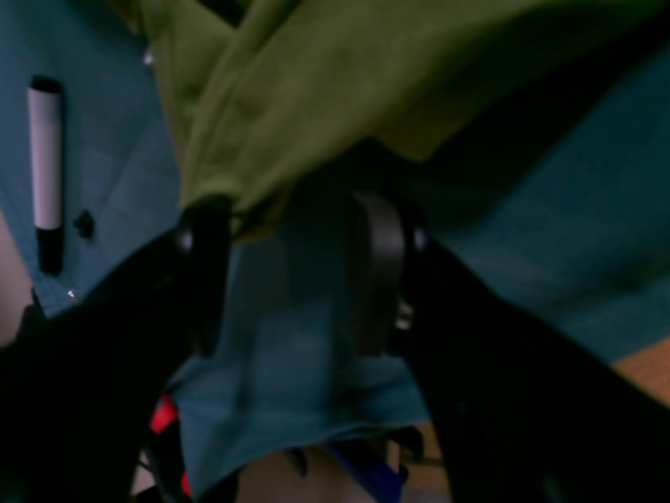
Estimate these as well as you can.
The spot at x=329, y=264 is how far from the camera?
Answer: Depth: 16.3 cm.
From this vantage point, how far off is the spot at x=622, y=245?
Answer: The spot at x=622, y=245 sits about 11.2 cm away.
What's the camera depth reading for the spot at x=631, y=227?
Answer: About 11.0 cm.
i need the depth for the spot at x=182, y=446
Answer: 22.0 cm.
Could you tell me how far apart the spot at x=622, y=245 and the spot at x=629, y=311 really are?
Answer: Estimated: 2.0 cm.
